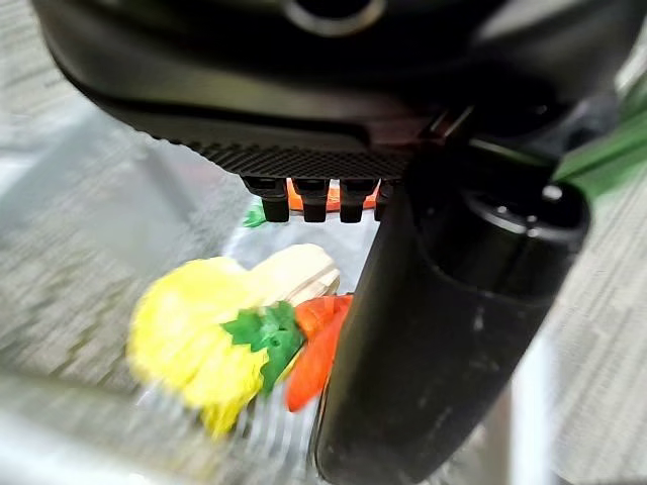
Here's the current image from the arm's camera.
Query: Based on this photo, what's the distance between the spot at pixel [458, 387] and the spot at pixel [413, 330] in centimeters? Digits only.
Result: 1.7
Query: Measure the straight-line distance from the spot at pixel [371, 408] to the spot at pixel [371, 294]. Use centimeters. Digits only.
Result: 3.4
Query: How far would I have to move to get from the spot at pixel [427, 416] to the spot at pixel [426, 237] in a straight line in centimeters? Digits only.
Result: 4.8
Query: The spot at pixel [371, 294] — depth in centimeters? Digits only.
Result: 7.1
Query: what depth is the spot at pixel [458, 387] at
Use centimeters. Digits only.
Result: 6.7
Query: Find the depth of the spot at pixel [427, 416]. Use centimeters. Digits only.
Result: 7.5
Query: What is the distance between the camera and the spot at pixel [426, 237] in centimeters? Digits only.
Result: 5.4
